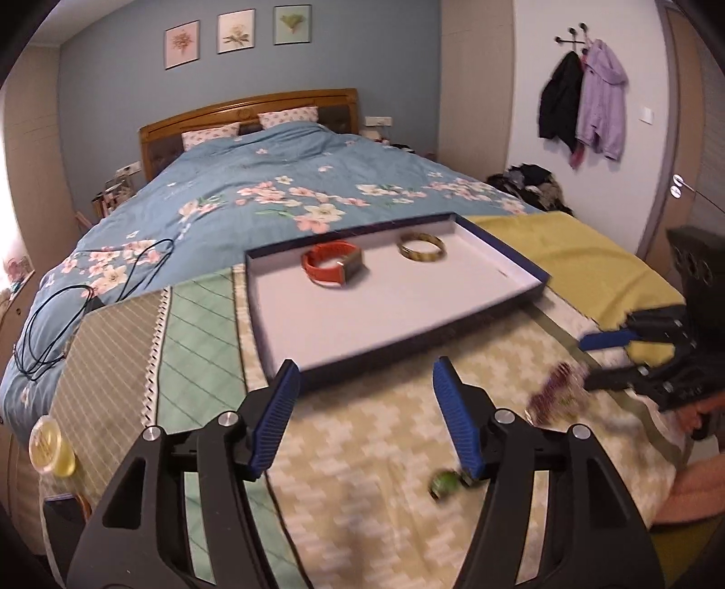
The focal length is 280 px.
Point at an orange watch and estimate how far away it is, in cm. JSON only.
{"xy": [348, 264], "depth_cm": 29.2}
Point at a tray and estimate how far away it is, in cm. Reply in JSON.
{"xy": [401, 305], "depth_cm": 27.3}
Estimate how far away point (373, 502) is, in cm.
13.0
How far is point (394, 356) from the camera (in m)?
0.208
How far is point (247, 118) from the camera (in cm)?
170.2
